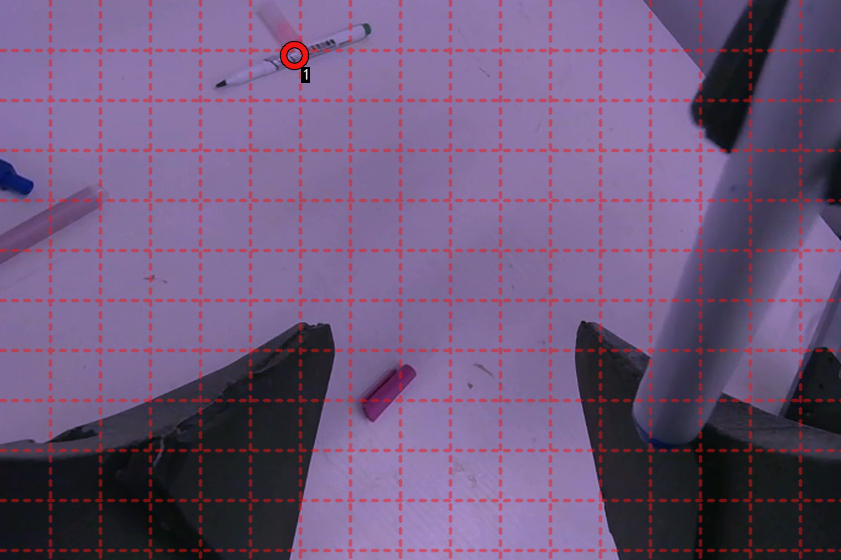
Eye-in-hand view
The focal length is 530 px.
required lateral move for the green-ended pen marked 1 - left
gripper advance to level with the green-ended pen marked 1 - 0.283 m
